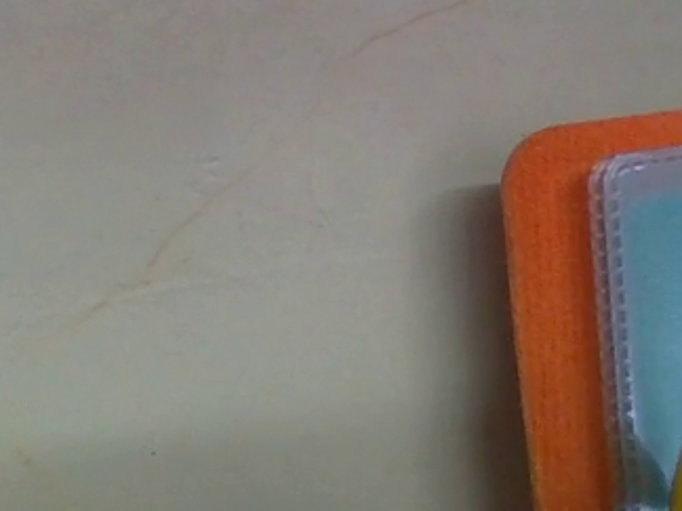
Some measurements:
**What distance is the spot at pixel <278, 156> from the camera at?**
Depth: 102 mm.

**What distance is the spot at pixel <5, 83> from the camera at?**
Depth: 92 mm.

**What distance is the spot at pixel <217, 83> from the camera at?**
Depth: 99 mm.

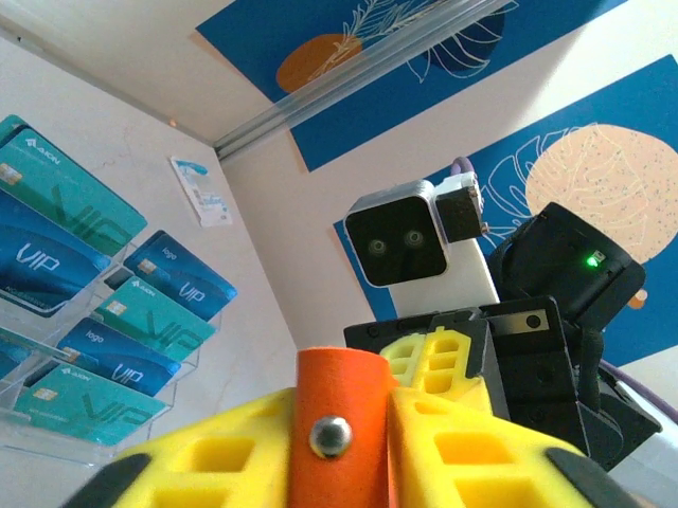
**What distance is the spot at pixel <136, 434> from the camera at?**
Depth: 331 mm.

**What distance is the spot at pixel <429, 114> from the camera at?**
Depth: 747 mm.

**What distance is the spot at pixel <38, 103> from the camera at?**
Depth: 402 mm.

